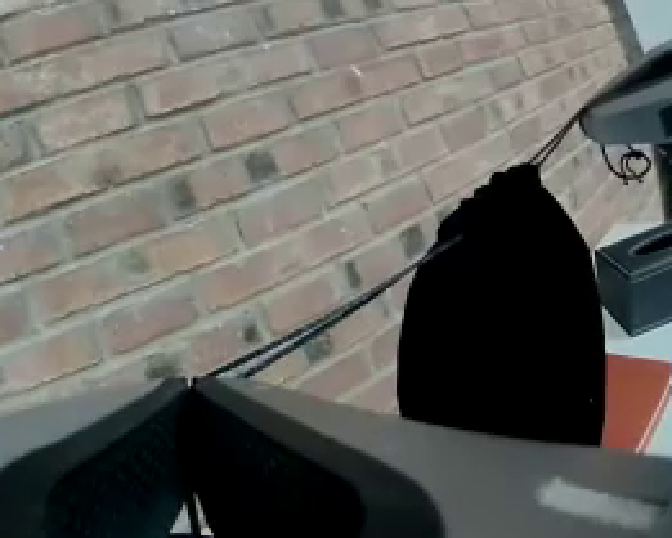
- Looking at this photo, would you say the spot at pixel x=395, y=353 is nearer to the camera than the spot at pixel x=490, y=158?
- Yes.
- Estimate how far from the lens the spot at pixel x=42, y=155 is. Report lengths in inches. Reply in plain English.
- Looking through the camera, the spot at pixel x=42, y=155 is about 11.9 inches away.
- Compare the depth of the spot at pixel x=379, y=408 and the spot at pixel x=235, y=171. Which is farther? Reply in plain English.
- Of the two, the spot at pixel x=379, y=408 and the spot at pixel x=235, y=171, the farther is the spot at pixel x=379, y=408.
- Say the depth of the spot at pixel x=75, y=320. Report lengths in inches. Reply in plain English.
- From the lens, the spot at pixel x=75, y=320 is about 13.6 inches away.
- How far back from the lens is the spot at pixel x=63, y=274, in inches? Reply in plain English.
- Seen from the camera, the spot at pixel x=63, y=274 lies at a depth of 13.0 inches.
